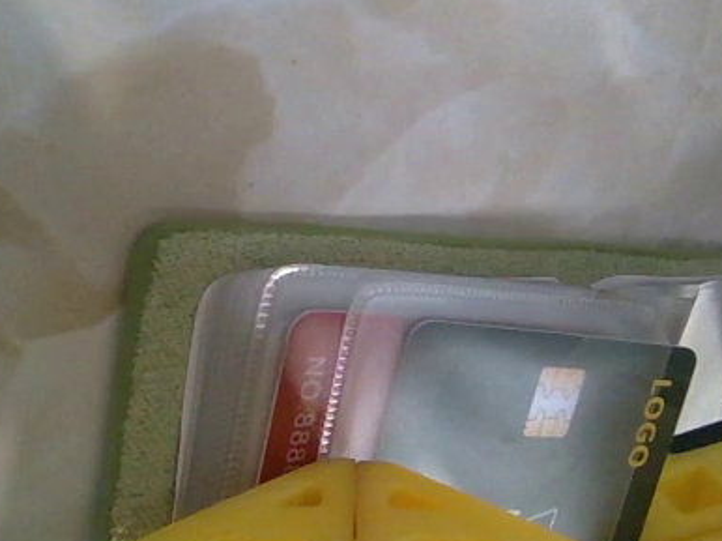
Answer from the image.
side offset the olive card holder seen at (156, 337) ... Left by 2.2 cm
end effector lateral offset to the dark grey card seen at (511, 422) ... Right by 2.2 cm
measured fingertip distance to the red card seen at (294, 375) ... 2.0 cm
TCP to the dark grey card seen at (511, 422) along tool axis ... 1.2 cm
